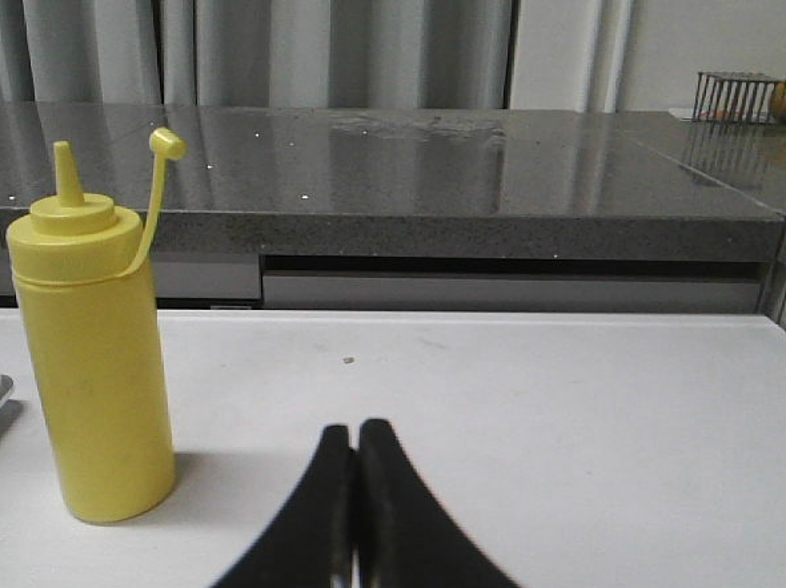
Depth estimate for the yellow bottle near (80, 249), please.

29.8 cm.

What's the lateral misalignment of the yellow bottle relative to the jaws?

12.9 cm left.

